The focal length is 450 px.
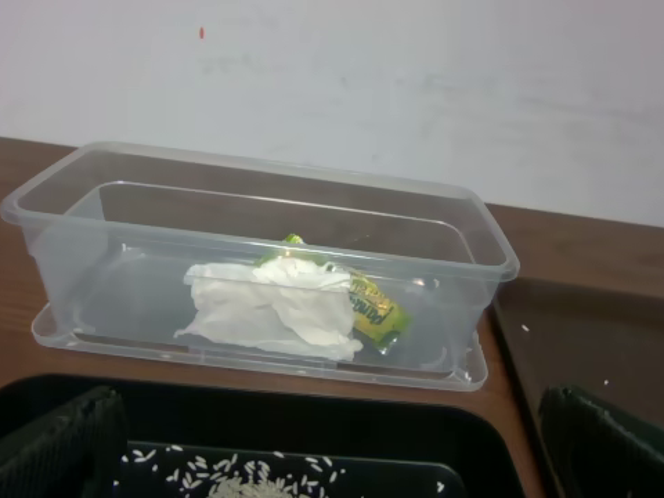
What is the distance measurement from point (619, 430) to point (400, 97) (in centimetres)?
53.7

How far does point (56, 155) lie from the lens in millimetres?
588

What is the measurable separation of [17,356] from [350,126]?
1.422 ft

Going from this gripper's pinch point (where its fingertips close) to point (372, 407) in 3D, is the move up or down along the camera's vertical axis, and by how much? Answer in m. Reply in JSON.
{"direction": "down", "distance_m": 0.055}

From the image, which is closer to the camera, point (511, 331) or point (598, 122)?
point (511, 331)

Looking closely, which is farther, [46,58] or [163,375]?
[46,58]

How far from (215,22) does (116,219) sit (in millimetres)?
284

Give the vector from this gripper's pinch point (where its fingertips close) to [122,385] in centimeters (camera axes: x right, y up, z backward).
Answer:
(-11.4, -4.1, -15.0)

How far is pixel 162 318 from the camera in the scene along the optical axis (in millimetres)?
306

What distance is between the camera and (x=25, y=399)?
235mm

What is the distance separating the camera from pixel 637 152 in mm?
580

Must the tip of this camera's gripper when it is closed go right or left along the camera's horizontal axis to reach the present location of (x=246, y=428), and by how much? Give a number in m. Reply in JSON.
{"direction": "left", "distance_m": 0.048}

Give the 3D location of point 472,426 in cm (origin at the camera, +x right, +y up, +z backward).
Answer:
(7.9, -10.0, -25.1)

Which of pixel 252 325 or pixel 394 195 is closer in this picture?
pixel 252 325

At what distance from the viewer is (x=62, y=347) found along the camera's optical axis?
1.017ft

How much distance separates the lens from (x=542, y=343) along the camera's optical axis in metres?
0.374

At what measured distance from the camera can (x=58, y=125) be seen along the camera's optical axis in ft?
1.994

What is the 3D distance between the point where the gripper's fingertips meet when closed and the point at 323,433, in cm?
18.0

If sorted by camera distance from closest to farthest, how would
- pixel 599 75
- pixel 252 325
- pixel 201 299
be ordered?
pixel 201 299
pixel 252 325
pixel 599 75

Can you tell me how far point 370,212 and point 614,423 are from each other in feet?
1.065

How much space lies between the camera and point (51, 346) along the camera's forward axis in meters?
0.311

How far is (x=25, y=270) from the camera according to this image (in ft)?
1.247

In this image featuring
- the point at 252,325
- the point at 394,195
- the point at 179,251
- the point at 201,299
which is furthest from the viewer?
the point at 394,195

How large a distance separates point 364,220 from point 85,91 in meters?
0.435

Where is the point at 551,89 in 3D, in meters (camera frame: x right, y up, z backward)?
(0.268, 0.195, -0.546)

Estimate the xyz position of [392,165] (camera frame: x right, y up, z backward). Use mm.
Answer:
(81, 113, -606)

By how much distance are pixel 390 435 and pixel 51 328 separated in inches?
9.68
